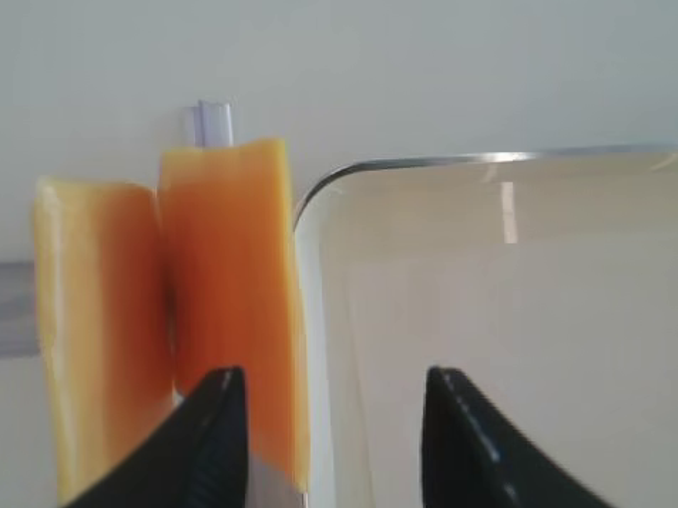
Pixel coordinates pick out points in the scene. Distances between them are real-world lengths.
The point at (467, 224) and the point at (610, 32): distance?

I get 7.9 cm.

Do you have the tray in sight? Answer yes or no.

Yes

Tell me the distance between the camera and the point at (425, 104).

That's 24.0 cm.

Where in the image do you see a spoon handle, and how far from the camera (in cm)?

This image doesn't seem to have a spoon handle in it.

